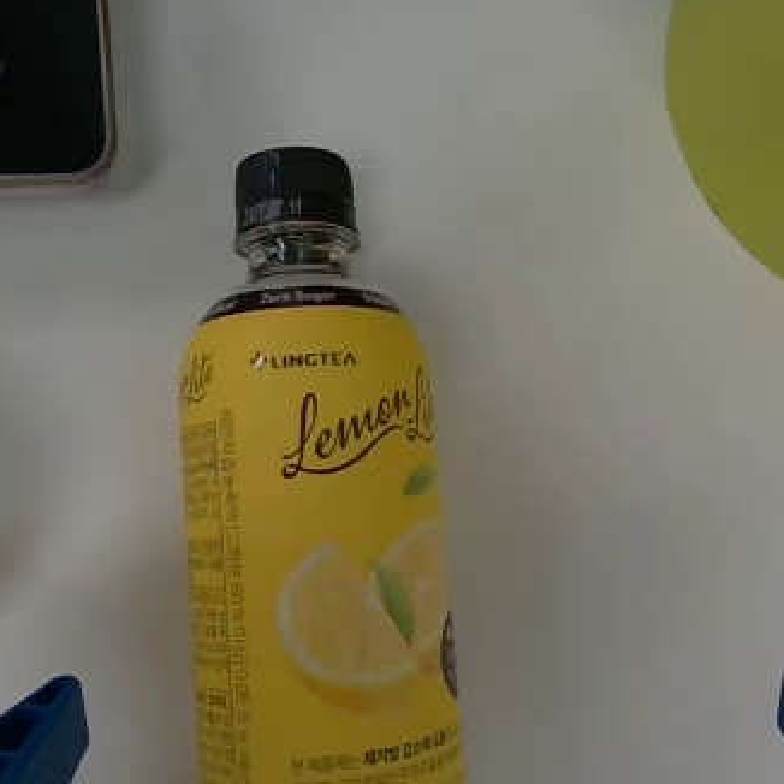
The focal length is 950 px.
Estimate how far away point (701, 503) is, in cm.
30.2
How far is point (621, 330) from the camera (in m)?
0.302
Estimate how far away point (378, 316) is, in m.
0.223
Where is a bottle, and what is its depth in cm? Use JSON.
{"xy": [318, 602], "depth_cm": 20.5}
